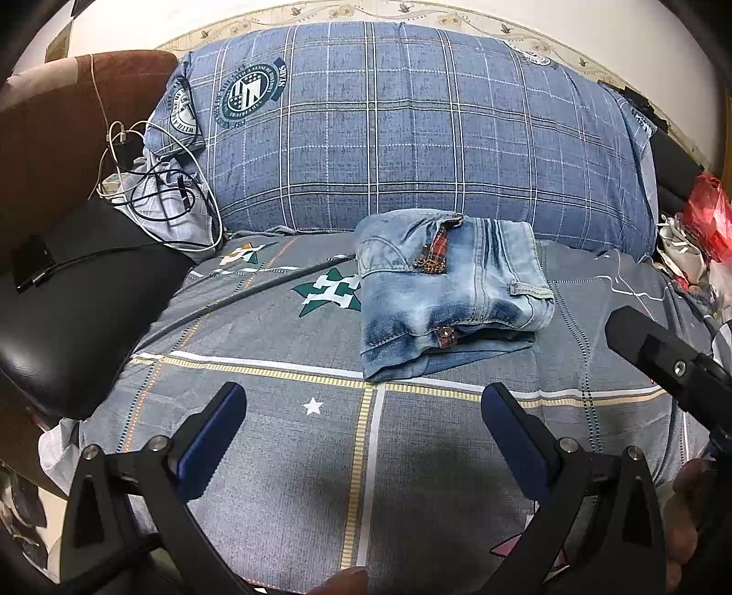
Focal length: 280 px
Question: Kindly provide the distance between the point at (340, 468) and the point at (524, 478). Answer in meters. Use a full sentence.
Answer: The direct distance between the point at (340, 468) and the point at (524, 478) works out to 0.143m.

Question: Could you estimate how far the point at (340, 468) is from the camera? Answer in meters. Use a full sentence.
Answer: Along the camera's viewing axis, the point at (340, 468) is 0.174m out.

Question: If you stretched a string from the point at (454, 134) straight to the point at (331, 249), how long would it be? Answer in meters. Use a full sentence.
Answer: From the point at (454, 134) to the point at (331, 249) it is 0.281m.

